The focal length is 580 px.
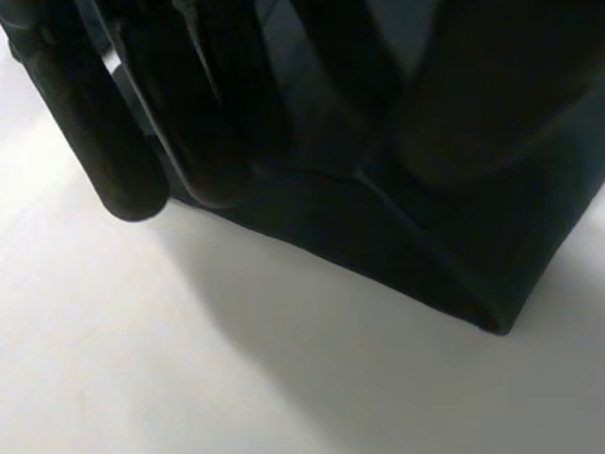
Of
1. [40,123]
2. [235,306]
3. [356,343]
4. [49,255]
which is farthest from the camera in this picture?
[40,123]

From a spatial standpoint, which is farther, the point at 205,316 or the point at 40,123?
the point at 40,123

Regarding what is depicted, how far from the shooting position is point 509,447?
0.123 m

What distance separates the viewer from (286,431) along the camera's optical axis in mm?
146

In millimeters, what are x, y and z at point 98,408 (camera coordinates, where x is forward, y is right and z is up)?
(176, -62, -55)

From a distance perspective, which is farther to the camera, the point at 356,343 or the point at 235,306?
the point at 235,306

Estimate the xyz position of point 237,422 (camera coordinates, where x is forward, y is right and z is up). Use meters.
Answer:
(0.153, -0.017, -0.051)

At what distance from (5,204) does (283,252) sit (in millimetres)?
156

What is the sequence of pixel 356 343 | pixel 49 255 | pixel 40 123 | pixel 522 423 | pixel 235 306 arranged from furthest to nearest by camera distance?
1. pixel 40 123
2. pixel 49 255
3. pixel 235 306
4. pixel 356 343
5. pixel 522 423

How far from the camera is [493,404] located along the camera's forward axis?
12.8cm

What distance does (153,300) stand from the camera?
0.620 feet

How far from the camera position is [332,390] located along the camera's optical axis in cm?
14.6

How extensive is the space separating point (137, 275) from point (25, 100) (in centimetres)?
16.3

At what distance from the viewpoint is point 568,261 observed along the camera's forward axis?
0.138 m

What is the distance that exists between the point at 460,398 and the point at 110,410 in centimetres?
10.3

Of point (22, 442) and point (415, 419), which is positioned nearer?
point (415, 419)

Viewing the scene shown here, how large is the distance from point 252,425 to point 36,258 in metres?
0.127

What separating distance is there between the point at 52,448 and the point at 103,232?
78 millimetres

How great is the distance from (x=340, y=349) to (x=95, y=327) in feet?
0.296

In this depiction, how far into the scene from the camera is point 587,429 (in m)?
0.118

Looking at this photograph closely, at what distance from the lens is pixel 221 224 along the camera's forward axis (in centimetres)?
19.3

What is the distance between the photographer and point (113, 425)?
0.558ft

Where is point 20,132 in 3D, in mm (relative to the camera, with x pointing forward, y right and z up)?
(288, -143, 48)
